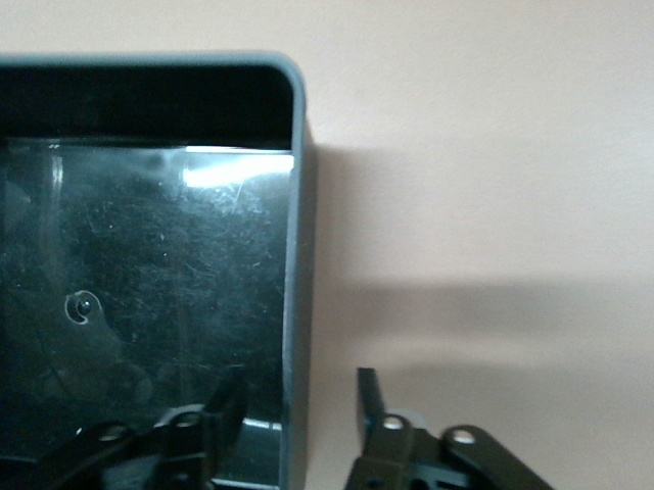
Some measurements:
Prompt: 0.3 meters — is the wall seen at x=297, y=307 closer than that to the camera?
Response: Yes

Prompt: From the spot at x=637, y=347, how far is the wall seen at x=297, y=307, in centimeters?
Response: Just about 20.7 centimeters.

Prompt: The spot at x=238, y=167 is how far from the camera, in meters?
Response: Its depth is about 0.255 meters.

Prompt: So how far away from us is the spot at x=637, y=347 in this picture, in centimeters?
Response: The depth is 23.0 centimeters.

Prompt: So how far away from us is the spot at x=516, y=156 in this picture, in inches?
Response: Roughly 9.2 inches from the viewpoint.

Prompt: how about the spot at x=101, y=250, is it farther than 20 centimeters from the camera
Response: Yes

